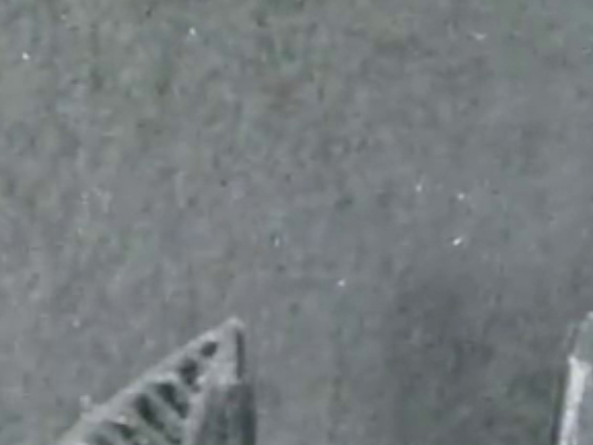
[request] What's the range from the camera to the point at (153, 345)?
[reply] 16.1cm
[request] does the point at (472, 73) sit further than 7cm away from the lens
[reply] yes
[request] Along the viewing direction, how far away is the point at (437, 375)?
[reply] 15.4cm
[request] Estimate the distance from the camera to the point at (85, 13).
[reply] 18.0cm
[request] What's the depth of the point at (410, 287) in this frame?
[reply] 15.8cm
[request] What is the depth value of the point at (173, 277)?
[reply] 16.4cm
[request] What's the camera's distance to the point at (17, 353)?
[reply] 16.4cm
